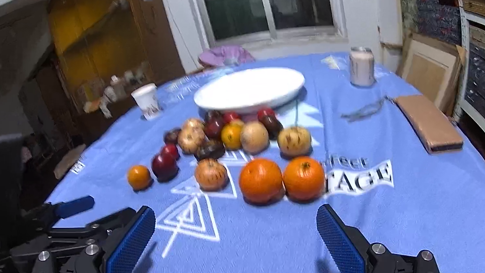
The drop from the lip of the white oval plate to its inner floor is 3.1 centimetres.
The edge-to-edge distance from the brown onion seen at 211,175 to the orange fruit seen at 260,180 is 3.2 centimetres.
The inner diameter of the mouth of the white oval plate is 24.6 centimetres.
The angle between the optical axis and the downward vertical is 59°.
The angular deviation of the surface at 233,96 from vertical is 87°.
